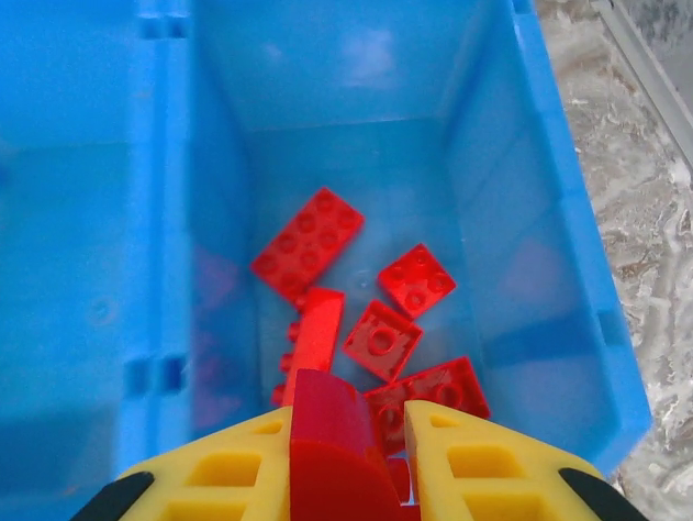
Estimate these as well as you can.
- Give me the range from the camera to the red lego at pixel (326, 449). Answer in a sentence.
- The depth is 6.5 centimetres.
- how far between the red lego at pixel (326, 449) and the blue tray at pixel (550, 185)
Answer in a sentence.
- My estimate is 13.5 centimetres.
- Tell me the distance between the point at (361, 432) and the point at (453, 441). Tell me briefly.
- ~1.5 centimetres
- I need to know: is the point at (361, 432) nearer the camera than the blue tray at pixel (550, 185) is? Answer yes or no.
- Yes.
- How far into the scene is the point at (135, 78), counting from the camera? Tell me briefly.
- Maybe 16.5 centimetres.
- Would the point at (567, 333) be more than 9 centimetres from the camera in this shot? Answer yes or no.
- Yes.
